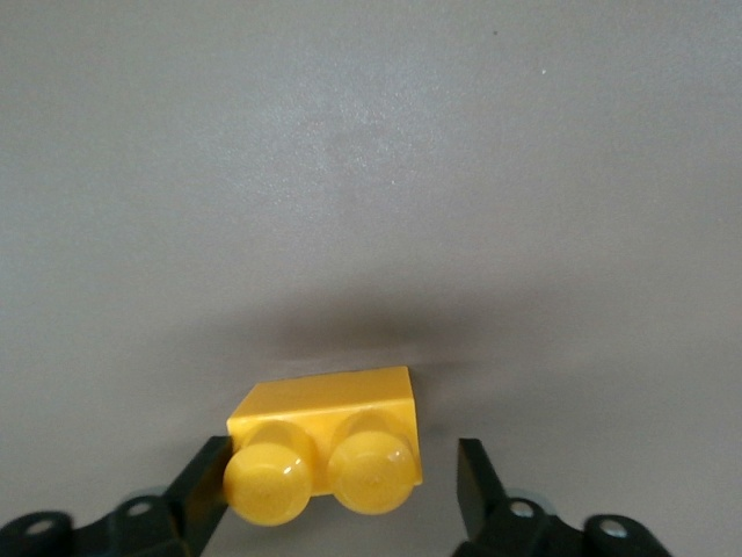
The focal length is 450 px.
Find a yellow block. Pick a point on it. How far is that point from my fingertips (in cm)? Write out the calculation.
Where the fingertips would meet: at (346, 453), depth ≈ 16.4 cm
Yellow block: at (336, 434), depth ≈ 14.4 cm
Forward = object depth - fingertip depth = 14.4 - 16.4 = -2.0 cm
Right of the fingertips ≈ -0.2 cm
Down from the fingertips ≈ -1.4 cm
Distance = √(forward² + right² + down²) = √((-2.0)² + (-0.2)² + (-1.4)²) = 2.4 cm
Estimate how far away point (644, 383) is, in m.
0.183
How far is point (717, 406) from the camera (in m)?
0.185
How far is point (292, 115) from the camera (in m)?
0.169
